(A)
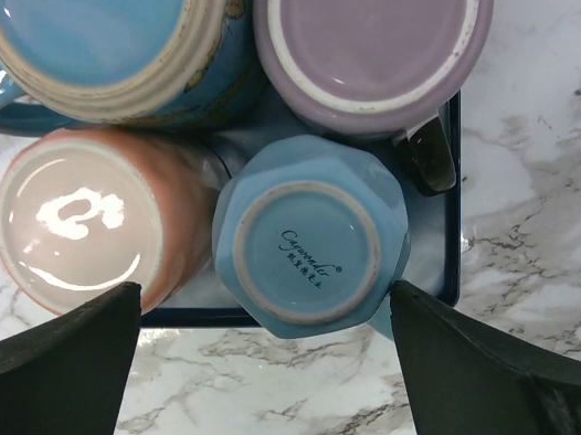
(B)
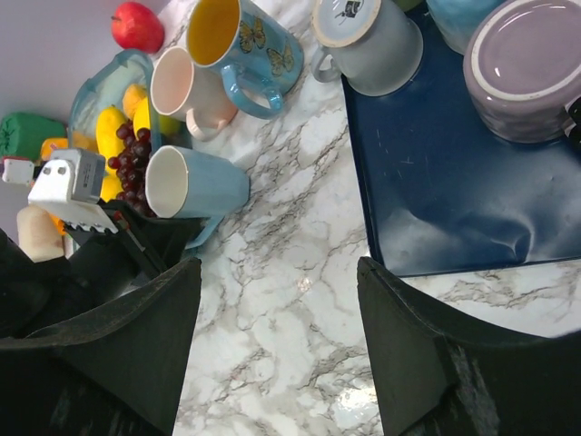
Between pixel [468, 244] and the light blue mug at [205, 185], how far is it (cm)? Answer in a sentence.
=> The distance from the light blue mug at [205, 185] to pixel [468, 244] is 28.1 cm.
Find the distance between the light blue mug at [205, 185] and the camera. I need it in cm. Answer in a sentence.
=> From the lens, the light blue mug at [205, 185] is about 41.0 cm away.
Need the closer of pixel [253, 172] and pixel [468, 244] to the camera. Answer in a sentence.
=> Between pixel [253, 172] and pixel [468, 244], the one more in the foreground is pixel [468, 244].
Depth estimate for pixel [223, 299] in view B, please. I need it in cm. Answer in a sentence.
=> Pixel [223, 299] in view B appears at a camera distance of 50.4 cm.
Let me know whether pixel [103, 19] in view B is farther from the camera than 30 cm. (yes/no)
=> Yes
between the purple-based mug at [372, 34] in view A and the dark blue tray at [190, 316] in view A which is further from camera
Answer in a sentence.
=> Comparing how far the purple-based mug at [372, 34] in view A and the dark blue tray at [190, 316] in view A are from the camera, the farther is the dark blue tray.
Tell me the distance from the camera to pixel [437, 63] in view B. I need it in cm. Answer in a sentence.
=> The image puts pixel [437, 63] in view B at a depth of 34.8 cm.
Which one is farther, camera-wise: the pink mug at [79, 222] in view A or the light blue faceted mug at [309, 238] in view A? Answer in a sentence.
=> Of the two, the pink mug at [79, 222] in view A and the light blue faceted mug at [309, 238] in view A, the farther is the pink mug.
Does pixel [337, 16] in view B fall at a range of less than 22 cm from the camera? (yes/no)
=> No
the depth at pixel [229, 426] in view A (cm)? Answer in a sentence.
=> Pixel [229, 426] in view A is at a depth of 28.0 cm.
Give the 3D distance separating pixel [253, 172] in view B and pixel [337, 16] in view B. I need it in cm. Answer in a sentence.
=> Measured in 3D, the distance from pixel [253, 172] in view B to pixel [337, 16] in view B is 22.4 cm.
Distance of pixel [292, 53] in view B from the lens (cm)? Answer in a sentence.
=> Along the camera's viewing axis, pixel [292, 53] in view B is 41.5 cm out.
